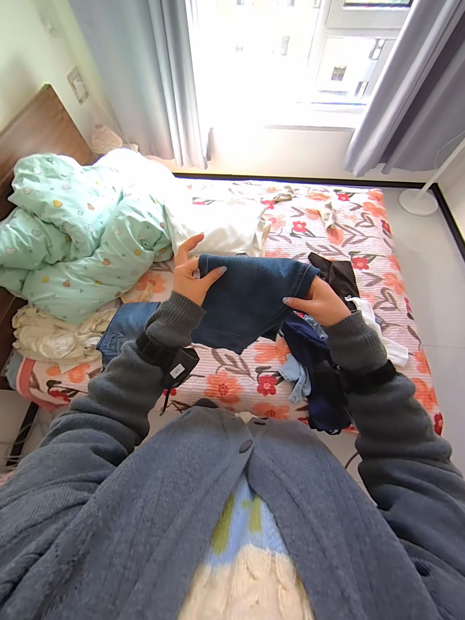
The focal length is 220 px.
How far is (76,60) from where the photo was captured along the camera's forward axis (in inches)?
57.93

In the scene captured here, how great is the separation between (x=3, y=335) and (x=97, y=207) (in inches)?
29.23

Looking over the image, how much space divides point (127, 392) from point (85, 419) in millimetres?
57

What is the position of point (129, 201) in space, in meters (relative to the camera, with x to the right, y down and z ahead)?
(-0.503, -0.528, 1.081)

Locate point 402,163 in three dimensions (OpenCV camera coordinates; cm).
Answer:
(142.5, -123.1, 186.2)

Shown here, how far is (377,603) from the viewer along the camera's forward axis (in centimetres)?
14.0

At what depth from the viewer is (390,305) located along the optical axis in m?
1.16

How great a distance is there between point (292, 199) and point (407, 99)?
93.2 centimetres

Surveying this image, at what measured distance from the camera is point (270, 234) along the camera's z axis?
139.4 cm

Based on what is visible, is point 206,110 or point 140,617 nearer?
point 140,617

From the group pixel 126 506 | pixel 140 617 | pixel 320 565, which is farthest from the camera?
pixel 126 506

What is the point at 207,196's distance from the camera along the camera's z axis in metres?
1.55

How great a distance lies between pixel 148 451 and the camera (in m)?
0.25

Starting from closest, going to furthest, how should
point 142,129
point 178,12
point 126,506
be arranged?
1. point 126,506
2. point 178,12
3. point 142,129

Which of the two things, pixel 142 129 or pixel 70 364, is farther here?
pixel 142 129

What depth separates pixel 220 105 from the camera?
1.66m

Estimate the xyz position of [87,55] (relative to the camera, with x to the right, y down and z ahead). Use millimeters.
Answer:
(-993, -1741, 1515)

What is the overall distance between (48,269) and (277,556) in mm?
1355

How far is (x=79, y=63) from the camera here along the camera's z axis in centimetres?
150.2

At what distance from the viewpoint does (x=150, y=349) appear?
342mm

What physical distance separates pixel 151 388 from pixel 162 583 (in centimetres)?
22.9

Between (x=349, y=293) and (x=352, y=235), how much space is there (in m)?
0.41

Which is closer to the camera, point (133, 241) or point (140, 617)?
point (140, 617)
